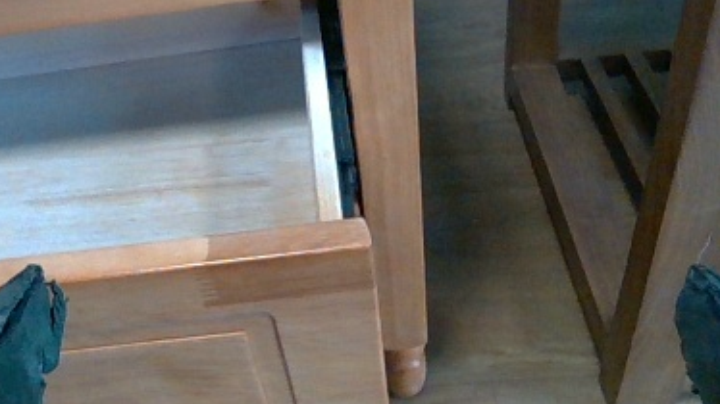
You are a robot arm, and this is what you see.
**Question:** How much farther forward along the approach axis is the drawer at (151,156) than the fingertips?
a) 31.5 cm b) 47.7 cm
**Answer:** a)

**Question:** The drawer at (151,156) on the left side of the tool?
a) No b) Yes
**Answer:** b)

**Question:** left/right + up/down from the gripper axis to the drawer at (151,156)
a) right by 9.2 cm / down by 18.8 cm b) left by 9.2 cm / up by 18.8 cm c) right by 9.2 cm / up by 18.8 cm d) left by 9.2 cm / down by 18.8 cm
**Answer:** d)

